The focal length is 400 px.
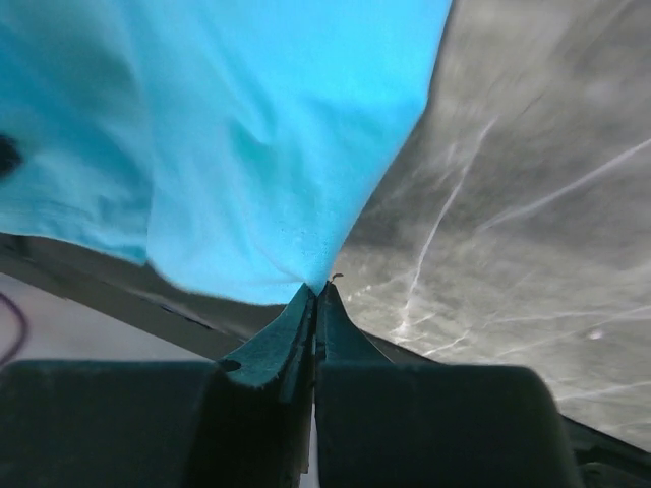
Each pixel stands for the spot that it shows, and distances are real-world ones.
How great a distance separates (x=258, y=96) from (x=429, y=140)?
0.215 ft

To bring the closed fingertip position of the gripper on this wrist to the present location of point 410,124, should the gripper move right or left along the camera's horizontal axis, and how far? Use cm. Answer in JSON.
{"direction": "right", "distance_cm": 3.2}

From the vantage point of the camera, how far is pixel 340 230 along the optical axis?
15.9 cm

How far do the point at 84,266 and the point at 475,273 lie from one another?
10.35 inches

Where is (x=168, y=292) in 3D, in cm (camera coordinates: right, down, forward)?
(-11.3, 3.4, 27.3)

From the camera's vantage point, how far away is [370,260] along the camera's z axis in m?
0.200

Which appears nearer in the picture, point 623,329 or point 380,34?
point 380,34

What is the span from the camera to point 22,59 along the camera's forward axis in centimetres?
16.7

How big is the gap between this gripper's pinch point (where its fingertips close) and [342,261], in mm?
59

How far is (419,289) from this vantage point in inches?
8.01

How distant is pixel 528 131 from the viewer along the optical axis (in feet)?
0.440

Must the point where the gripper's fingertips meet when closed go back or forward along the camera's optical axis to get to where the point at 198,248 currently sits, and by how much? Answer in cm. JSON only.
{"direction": "forward", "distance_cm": 3.4}

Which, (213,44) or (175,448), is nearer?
(175,448)

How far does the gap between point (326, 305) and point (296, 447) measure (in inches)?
2.05

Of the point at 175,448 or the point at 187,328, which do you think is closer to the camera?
the point at 175,448

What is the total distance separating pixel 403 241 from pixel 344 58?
0.280ft

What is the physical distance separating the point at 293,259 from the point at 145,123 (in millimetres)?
88

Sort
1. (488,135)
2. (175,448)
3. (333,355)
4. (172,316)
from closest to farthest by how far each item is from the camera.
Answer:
(175,448), (333,355), (488,135), (172,316)

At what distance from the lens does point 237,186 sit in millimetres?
167

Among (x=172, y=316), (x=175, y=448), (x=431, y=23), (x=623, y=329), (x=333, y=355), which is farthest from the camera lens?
(x=172, y=316)

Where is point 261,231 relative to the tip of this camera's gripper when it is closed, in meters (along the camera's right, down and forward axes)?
(-0.025, -0.023, 0.018)

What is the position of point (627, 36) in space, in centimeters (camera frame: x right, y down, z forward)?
(8.1, -5.7, 10.9)

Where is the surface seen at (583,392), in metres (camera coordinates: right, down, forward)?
(0.139, 0.084, 0.220)

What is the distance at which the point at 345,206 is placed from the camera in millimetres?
157

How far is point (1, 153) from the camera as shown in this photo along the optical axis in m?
0.169

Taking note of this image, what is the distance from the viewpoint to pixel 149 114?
0.169 meters

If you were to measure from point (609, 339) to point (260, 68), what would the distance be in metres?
0.195
